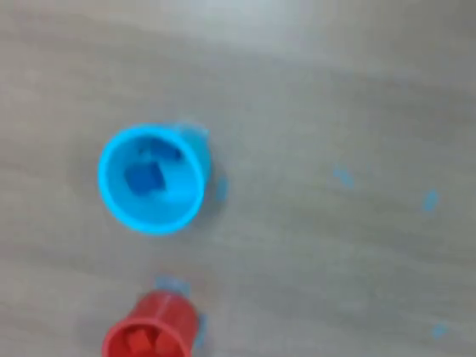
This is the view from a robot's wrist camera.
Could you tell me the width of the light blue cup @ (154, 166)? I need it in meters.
Roughly 0.102m

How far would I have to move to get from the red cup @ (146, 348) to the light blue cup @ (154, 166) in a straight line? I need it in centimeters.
Roughly 22.4cm

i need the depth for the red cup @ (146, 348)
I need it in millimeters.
Roughly 612mm

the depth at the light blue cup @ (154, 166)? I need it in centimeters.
Roughly 53.5cm

